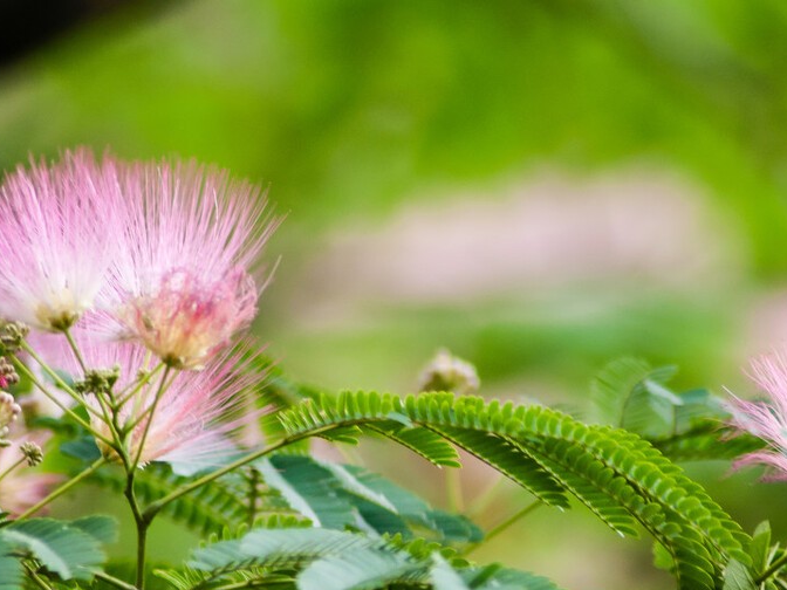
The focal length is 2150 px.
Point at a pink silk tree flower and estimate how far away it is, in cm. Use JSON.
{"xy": [169, 397], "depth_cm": 41.6}
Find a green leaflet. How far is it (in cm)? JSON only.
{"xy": [562, 472], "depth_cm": 41.5}
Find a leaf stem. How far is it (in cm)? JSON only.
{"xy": [762, 575], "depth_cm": 40.2}
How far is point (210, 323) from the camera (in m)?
0.397
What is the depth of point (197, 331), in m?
0.397
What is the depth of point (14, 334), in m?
0.404
